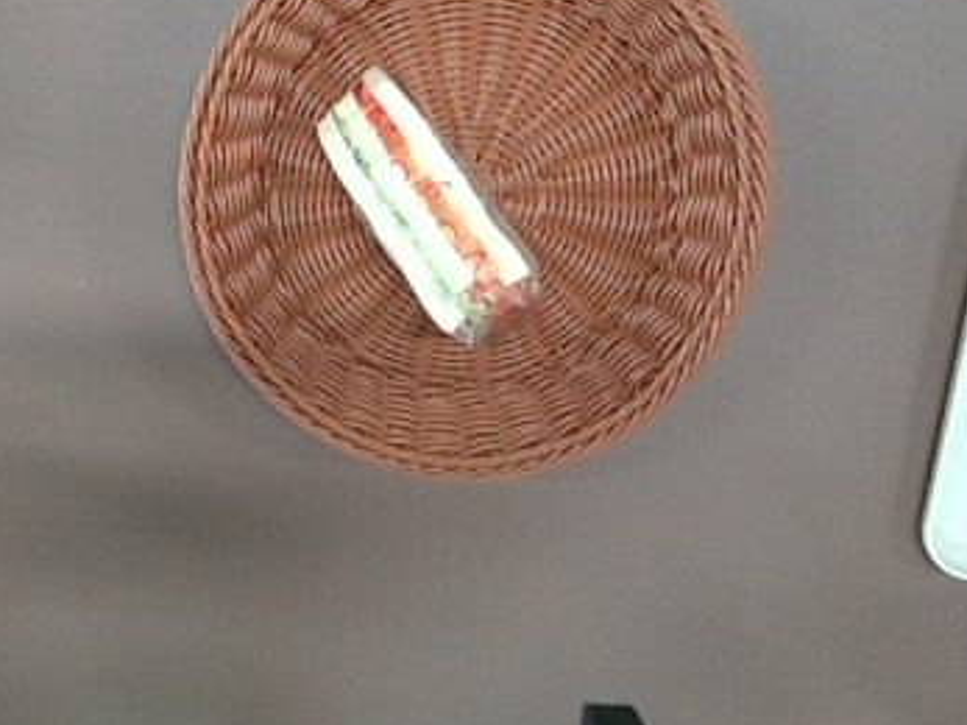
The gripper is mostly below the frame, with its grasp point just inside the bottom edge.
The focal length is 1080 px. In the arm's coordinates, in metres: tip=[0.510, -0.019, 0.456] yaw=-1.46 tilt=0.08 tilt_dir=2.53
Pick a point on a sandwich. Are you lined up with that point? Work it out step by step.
Sandwich: pixel (422, 202)
Where the gripper would land: (367, 286)
Gap right in the image ≈ 0.029 m
Gap up in the image ≈ 0.052 m
Image right, in the arm's axes = (cos(yaw), sin(yaw)) = (cos(-1.46), sin(-1.46)) = (0.111, -0.994)
Image up, in the arm's axes = (-sin(yaw), cos(yaw)) = (0.994, 0.111)
Move = gap right × image right + gap up × image up = 0.029 × (0.111, -0.994) + 0.052 × (0.994, 0.111) = (0.055, -0.023) m
New position = tip + move = (0.510, -0.019) + (0.055, -0.023) = (0.565, -0.042) m
Distance to move = √(0.055² + (-0.023)²) = 0.060 m
Lined up (within 0.02 m)? 0.060 ≥ 0.02, so no
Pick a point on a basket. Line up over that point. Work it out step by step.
Basket: pixel (285, 23)
Where the gripper would land: (367, 286)
Gap right in the image ≈ -0.038 m
Gap up in the image ≈ 0.137 m
Image right, in the arm's axes = (cos(yaw), sin(yaw)) = (cos(-1.46), sin(-1.46)) = (0.111, -0.994)
Image up, in the arm's axes = (-sin(yaw), cos(yaw)) = (0.994, 0.111)
Move = gap right × image right + gap up × image up = -0.038 × (0.111, -0.994) + 0.137 × (0.994, 0.111) = (0.132, 0.053) m
New position = tip + move = (0.510, -0.019) + (0.132, 0.053) = (0.642, 0.034) m
Distance to move = √(0.132² + 0.053²) = 0.142 m
Lined up before the move (within 0.02 m)? 0.142 ≥ 0.02, so no
